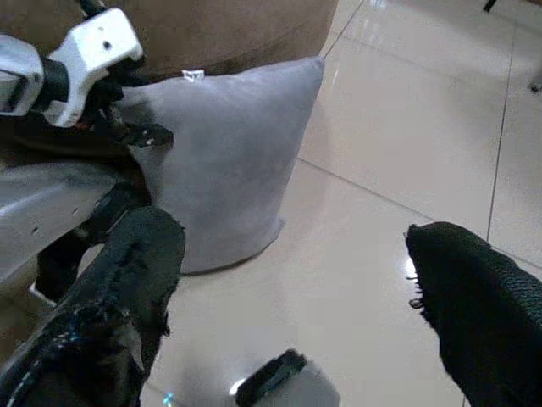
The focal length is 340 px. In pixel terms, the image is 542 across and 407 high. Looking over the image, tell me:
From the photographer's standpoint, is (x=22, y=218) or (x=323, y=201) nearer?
(x=22, y=218)

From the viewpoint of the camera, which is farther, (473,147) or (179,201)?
(473,147)

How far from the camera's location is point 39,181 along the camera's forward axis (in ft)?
1.15

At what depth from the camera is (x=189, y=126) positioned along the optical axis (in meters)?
0.40

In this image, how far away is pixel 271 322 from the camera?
626 millimetres

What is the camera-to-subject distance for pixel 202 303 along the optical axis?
0.63 m

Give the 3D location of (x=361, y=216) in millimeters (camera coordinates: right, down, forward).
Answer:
(202, 35, 763)

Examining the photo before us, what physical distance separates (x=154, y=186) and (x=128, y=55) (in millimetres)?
199

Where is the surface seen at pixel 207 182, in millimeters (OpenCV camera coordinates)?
(-83, -24, 464)

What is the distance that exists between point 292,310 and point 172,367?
0.745ft

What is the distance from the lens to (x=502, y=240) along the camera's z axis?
2.530 ft

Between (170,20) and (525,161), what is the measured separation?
3.049 ft

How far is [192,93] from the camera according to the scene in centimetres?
38.7

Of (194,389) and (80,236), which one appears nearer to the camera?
(80,236)

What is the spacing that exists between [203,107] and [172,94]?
0.04 m

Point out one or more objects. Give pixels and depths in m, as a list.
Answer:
- little white tag (193, 76): 0.394 m

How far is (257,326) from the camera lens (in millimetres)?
620

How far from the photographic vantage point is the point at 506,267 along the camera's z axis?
0.223 feet
